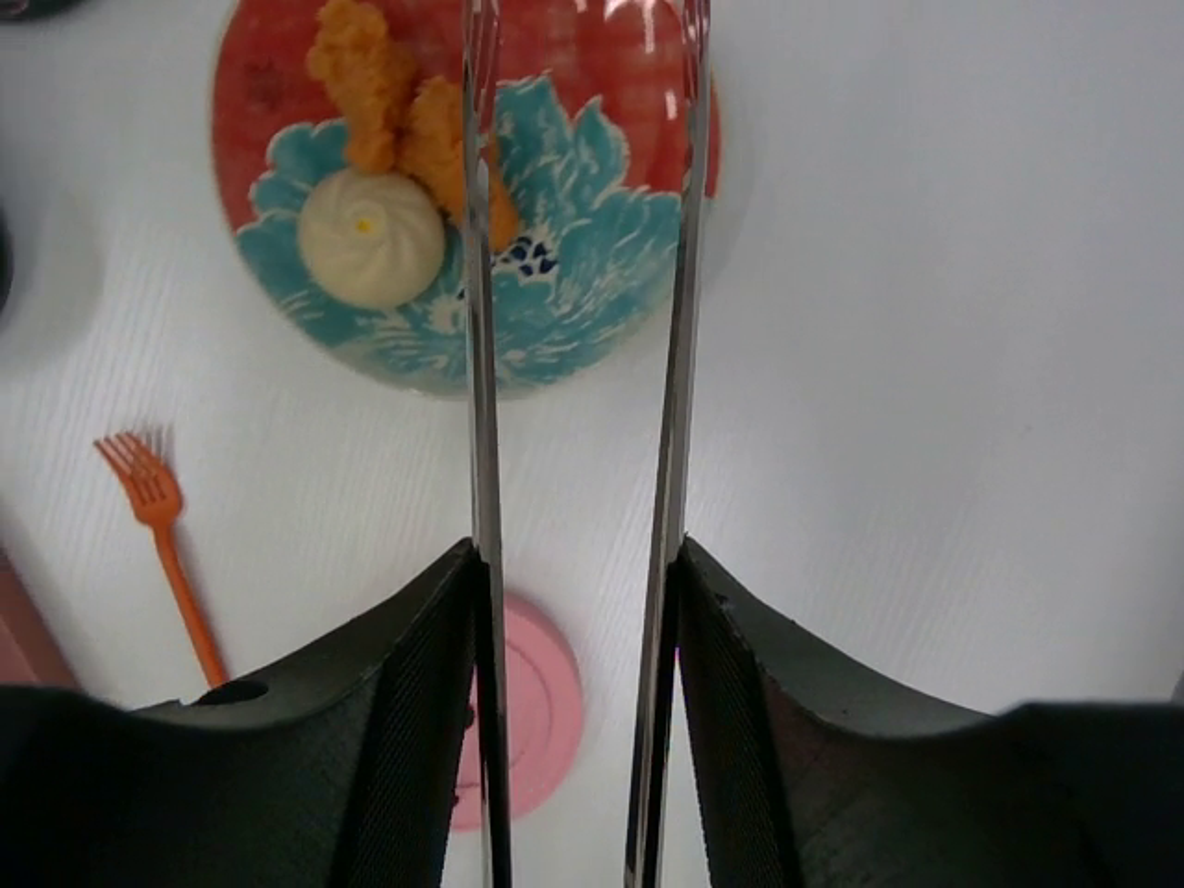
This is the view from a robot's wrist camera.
Input: If the fried orange-brown chunk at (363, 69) were spun around to face directly toward the pink lid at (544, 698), which side of the picture would it be facing, right or left?
Output: right
Input: Would the left-right distance between the fried orange-brown chunk and the pink lid start shrinking if the fried orange-brown chunk rolled toward the right of the picture?
Output: yes
Input: If a crop mistakenly cut the pale round bun out of the photo, which half was kept, right or left?
Output: right
Input: Which way should the camera turn, left or right, for the pale round bun to still be visible after whatever is at the centre of the current view has left the frame?
Output: left
